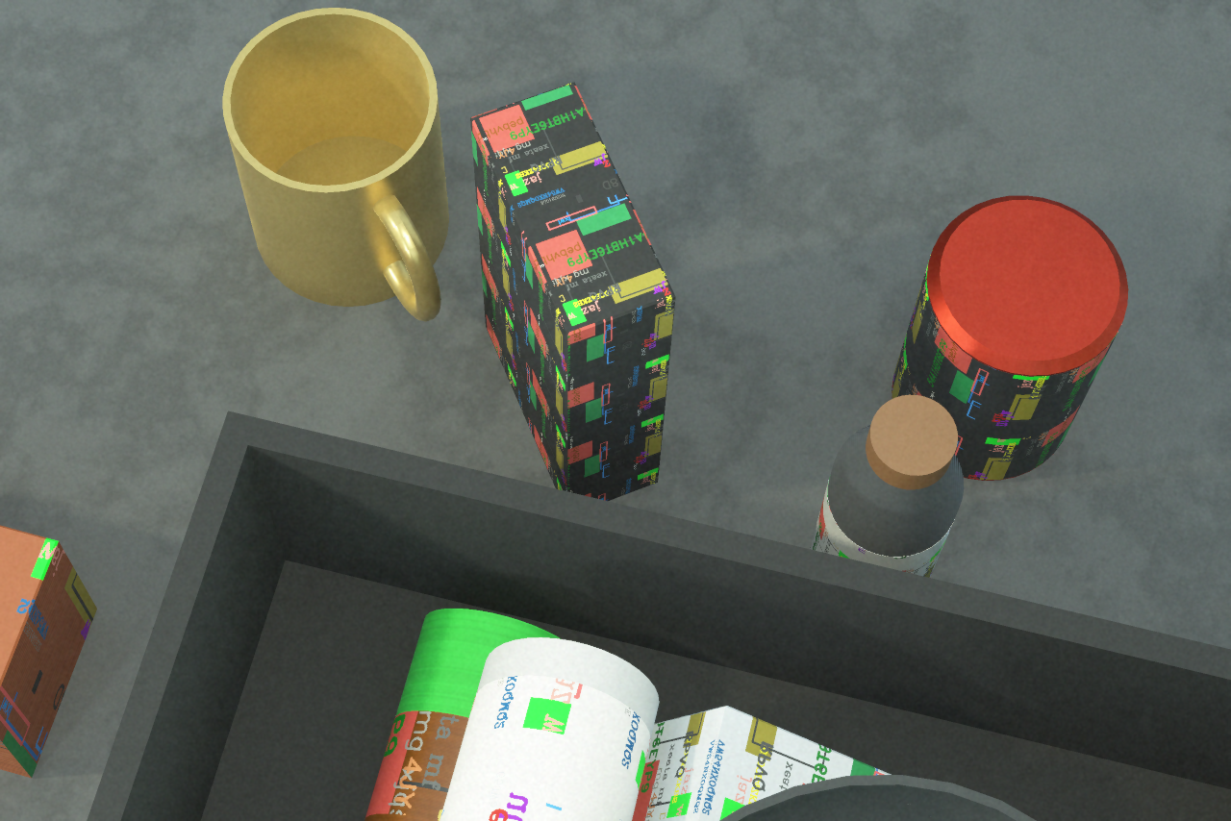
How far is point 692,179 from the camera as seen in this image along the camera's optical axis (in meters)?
0.991

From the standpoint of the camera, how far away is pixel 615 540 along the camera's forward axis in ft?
2.642

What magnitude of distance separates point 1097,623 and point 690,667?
177 mm

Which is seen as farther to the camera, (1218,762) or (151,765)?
(1218,762)

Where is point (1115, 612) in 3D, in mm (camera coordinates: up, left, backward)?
(-80, -197, -917)

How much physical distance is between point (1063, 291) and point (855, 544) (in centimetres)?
12.0

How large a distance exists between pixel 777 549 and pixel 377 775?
0.191 m

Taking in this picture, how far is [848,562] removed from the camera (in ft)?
2.610

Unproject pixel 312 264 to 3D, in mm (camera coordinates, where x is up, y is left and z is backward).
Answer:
(58, 122, -933)

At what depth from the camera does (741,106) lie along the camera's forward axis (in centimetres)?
100.6

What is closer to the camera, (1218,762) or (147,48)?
(1218,762)

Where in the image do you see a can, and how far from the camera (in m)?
[1013, 329], 0.843 m

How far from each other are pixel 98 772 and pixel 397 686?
0.384ft

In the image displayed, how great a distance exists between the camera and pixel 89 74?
100.6 cm

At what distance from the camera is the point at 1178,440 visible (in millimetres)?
947

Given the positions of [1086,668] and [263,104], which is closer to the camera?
[1086,668]

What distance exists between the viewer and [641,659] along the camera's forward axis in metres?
0.903

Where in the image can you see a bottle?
(894, 488)

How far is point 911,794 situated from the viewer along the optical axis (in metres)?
0.708
